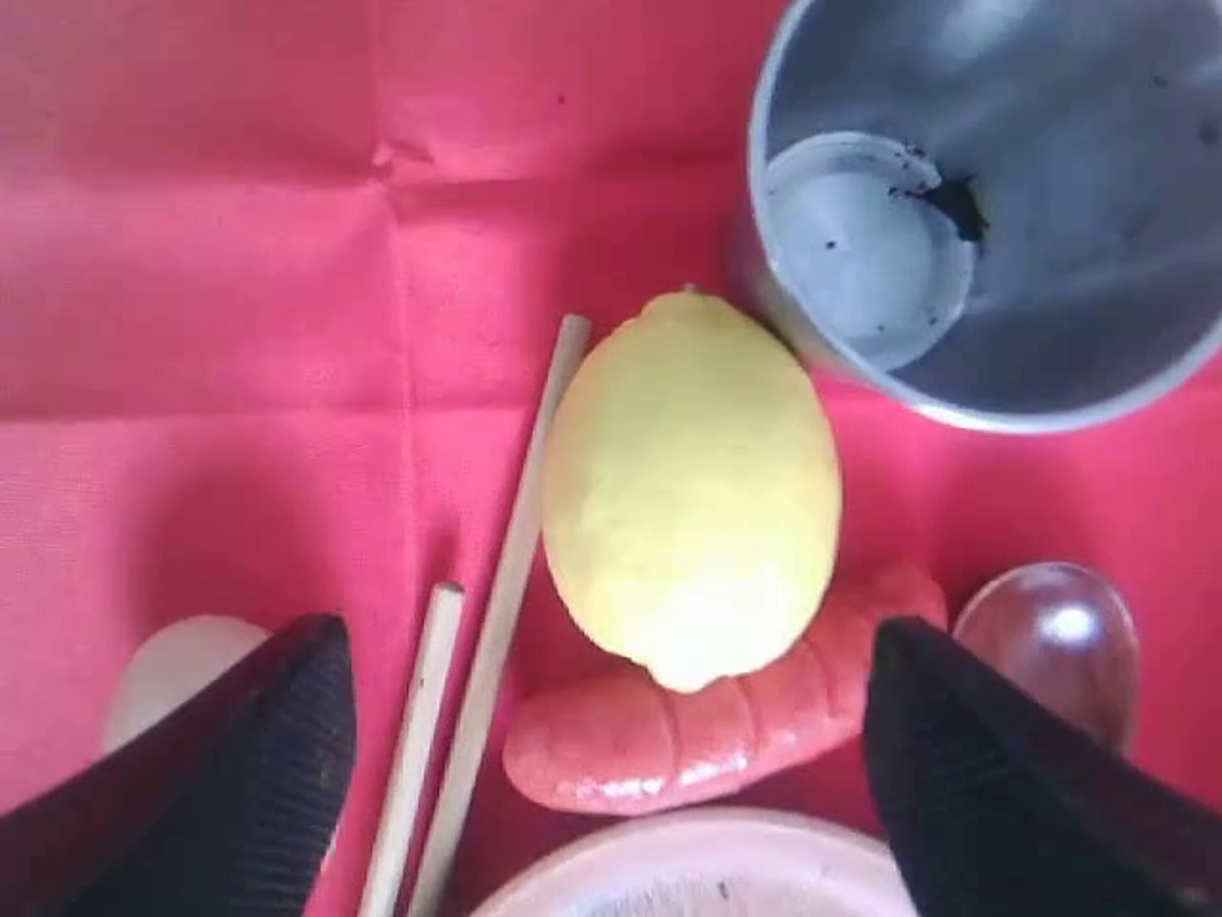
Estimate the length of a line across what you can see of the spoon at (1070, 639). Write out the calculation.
True span ≈ 4.2 cm
Edge pixels: (990, 581), (1136, 687)
Span in pixels = sqrt((1136 - 990)^2 + (687 - 581)^2) = 180 px
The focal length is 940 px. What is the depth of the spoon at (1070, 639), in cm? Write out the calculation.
Depth = focal length * true span / span in pixels = 940 * 4.2 / 180 = 21.9 cm
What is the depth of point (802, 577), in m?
0.16
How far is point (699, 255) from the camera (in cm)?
20.8
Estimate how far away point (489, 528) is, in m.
0.20
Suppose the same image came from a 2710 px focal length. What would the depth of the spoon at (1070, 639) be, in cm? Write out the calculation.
Depth = focal length * true span / span in pixels = 2710 * 4.2 / 180 = 63.2 cm
